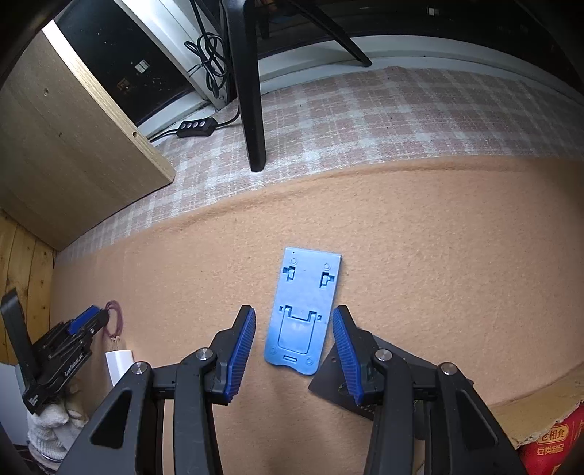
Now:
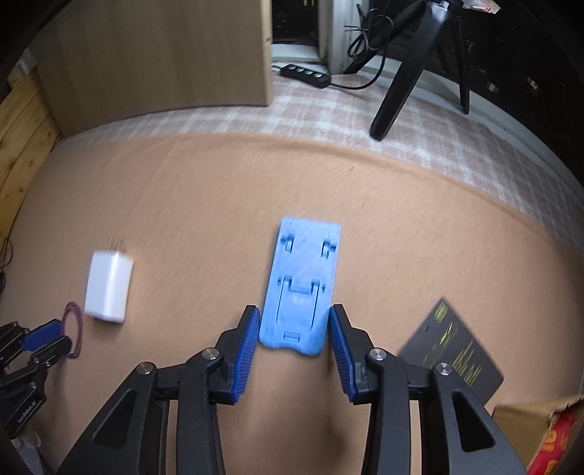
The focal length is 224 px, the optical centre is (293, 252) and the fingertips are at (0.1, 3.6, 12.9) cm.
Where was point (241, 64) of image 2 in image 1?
[132, 162]
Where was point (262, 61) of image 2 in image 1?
[142, 153]
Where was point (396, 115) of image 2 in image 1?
[259, 136]
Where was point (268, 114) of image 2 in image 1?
[174, 190]
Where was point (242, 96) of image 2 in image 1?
[151, 183]
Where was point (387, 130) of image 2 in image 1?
[262, 155]
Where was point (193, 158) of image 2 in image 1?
[138, 257]
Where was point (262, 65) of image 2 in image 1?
[144, 156]
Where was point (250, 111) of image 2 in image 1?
[163, 193]
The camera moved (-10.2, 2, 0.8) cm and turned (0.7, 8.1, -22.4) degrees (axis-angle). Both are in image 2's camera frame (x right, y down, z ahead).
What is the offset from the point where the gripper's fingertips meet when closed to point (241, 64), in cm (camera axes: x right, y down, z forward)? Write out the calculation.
Match in image 1: (132, 162)
Lens distortion: too large to triangulate
Estimated depth ≈ 15.7 cm
Right of the camera ≈ -5.1 cm
Down from the camera ≈ -18.4 cm
From the fingertips = (right, down, depth) - fingertips = (-5.1, -18.4, 15.7) - (0.1, 3.6, 12.9) = (-5.2, -22.0, 2.8) cm
Is that point where the fingertips would close? no
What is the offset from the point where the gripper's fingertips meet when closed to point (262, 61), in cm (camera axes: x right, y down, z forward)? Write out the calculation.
Match in image 1: (142, 153)
Lens distortion: too large to triangulate
Estimated depth ≈ 15.3 cm
Right of the camera ≈ -2.9 cm
Down from the camera ≈ -18.1 cm
From the fingertips = (right, down, depth) - fingertips = (-2.9, -18.1, 15.3) - (0.1, 3.6, 12.9) = (-3.0, -21.7, 2.4) cm
Is that point where the fingertips would close? no
